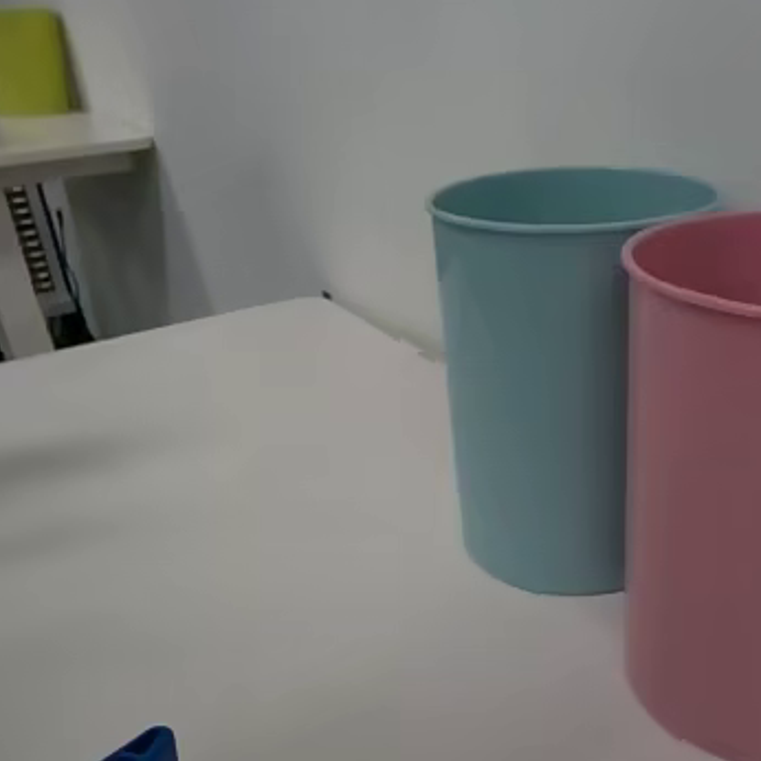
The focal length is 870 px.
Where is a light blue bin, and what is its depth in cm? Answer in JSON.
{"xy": [533, 295], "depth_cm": 42.8}
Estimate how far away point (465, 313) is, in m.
0.459
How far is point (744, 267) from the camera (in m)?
0.429
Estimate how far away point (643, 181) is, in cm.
52.6
